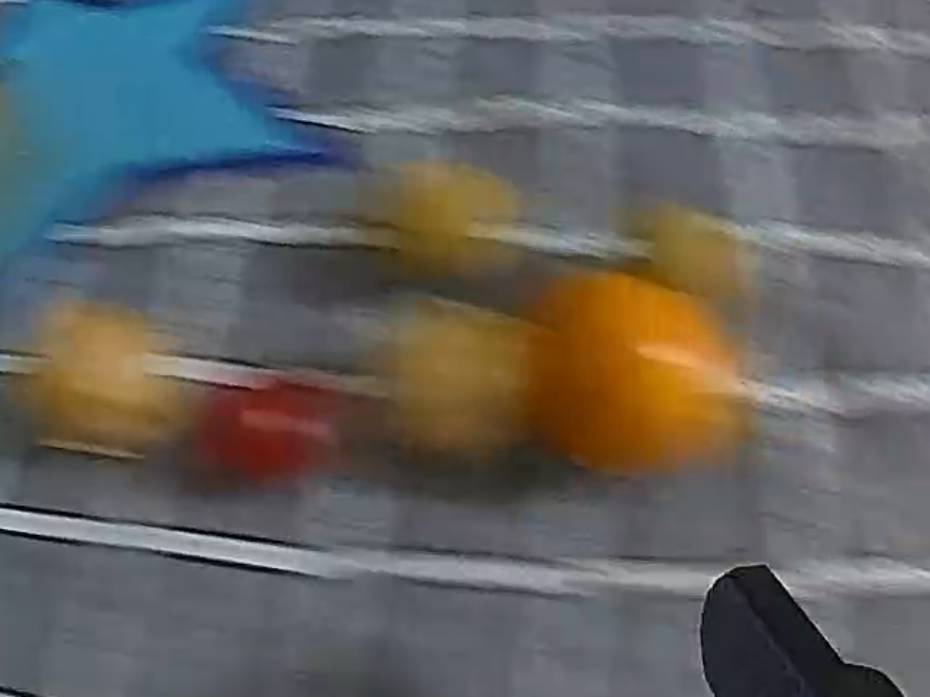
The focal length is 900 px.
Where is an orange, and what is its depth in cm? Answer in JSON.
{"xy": [632, 368], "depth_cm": 13.9}
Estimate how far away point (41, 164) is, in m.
0.233
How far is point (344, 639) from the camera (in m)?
0.149
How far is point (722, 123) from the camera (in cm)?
20.3
